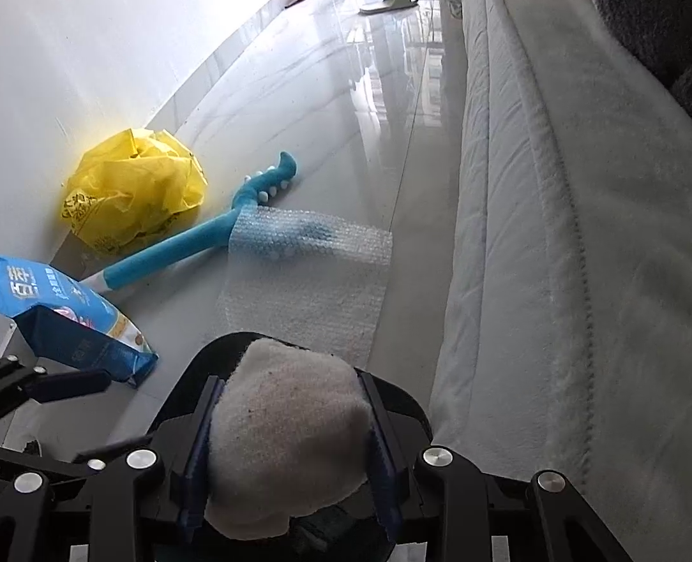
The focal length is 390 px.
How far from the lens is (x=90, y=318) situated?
1.718 ft

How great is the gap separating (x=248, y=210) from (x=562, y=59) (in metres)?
0.623

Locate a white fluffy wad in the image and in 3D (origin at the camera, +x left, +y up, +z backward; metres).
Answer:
(284, 439), at (0.013, -0.034, -0.079)

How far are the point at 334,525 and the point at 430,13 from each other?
1592 millimetres

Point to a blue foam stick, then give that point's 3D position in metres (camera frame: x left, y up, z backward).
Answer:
(188,248), at (0.306, 0.065, -0.723)

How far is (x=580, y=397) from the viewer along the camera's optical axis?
0.391 ft

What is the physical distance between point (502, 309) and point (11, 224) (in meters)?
0.897

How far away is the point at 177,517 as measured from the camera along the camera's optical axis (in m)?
0.059

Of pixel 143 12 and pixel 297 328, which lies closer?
pixel 297 328

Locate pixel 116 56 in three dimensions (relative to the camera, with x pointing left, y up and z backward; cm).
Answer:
(57.8, 60.0, -77.4)

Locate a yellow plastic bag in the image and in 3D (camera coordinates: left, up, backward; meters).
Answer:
[131,197], at (0.446, 0.179, -0.723)

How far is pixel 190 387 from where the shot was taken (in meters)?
0.315

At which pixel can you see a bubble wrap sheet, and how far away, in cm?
(309,267), 69.5 cm

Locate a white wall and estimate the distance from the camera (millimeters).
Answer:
[3,44], 460 millimeters

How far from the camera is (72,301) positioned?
1.637ft

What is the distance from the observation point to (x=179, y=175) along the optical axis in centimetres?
76.2

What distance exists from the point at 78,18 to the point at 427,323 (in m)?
1.033

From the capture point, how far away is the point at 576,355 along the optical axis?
12.9cm

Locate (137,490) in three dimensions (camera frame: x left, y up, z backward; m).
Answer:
(0.040, -0.042, -0.061)

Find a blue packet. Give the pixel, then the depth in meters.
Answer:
(67, 318), 0.459 meters

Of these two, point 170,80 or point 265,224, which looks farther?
point 170,80

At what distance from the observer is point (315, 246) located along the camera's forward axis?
69.8 centimetres

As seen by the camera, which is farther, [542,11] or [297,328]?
[297,328]
